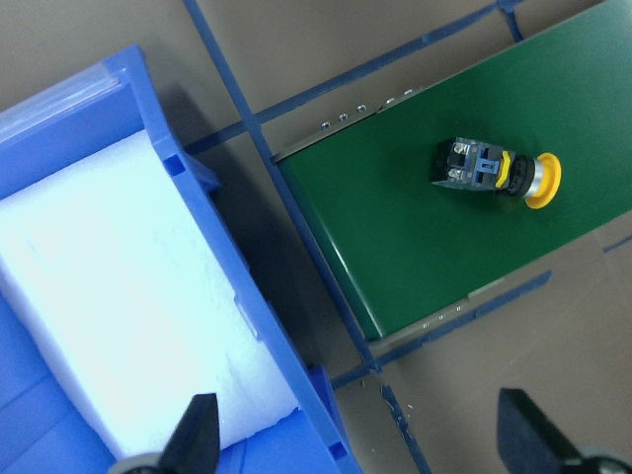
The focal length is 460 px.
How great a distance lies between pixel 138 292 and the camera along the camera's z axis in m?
0.357

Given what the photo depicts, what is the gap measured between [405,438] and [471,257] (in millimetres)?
189

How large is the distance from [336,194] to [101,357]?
0.223 metres

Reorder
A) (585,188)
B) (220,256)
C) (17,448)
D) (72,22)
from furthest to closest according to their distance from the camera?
(72,22)
(585,188)
(17,448)
(220,256)

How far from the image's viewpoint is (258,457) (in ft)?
1.127

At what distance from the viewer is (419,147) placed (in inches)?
12.90

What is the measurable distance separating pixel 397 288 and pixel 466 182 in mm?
89

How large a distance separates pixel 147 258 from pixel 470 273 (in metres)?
0.245

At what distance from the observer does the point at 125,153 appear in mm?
352

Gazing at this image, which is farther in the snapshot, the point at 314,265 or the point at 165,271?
the point at 314,265

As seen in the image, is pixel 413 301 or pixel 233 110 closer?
pixel 413 301

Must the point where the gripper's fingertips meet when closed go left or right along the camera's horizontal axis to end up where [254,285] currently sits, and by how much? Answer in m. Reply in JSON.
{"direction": "left", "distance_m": 0.049}

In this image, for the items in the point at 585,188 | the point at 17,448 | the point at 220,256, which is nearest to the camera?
the point at 220,256

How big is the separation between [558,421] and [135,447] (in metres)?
0.374

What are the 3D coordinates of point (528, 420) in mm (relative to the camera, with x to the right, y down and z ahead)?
(57, 49, 123)

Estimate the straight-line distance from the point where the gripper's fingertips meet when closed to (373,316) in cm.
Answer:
17.3

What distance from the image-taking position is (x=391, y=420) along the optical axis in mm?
412

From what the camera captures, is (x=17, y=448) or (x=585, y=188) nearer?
(x=17, y=448)

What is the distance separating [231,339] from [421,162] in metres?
0.199

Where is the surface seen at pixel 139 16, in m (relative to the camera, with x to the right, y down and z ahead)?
(-0.145, -0.180, 0.370)

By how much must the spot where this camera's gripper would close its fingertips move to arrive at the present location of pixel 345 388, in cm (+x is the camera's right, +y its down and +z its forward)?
(1.1, 7.5, 24.6)

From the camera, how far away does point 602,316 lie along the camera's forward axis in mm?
423

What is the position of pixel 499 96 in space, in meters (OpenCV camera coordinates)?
(0.130, -0.103, 0.331)

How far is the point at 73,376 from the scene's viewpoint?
35.5 centimetres

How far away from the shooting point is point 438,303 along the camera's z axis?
13.16 inches

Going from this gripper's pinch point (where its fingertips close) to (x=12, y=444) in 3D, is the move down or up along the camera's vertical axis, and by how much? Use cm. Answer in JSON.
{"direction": "down", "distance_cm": 7.5}

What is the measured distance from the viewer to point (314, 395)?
26.5 cm
